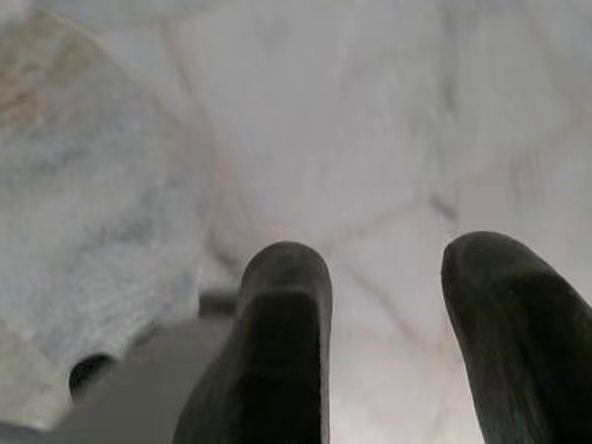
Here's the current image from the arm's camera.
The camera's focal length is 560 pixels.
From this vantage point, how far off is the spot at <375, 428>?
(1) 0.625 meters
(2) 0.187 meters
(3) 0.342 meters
(1) 0.625 meters
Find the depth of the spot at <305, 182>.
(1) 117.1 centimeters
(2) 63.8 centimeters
(2) 63.8 centimeters
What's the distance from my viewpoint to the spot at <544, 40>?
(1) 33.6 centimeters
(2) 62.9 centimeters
(2) 62.9 centimeters
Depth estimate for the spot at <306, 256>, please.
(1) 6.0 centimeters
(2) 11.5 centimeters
(2) 11.5 centimeters
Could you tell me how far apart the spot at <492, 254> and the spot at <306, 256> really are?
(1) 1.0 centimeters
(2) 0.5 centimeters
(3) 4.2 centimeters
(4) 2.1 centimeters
(3) 4.2 centimeters
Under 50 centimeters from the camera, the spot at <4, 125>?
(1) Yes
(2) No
(2) No
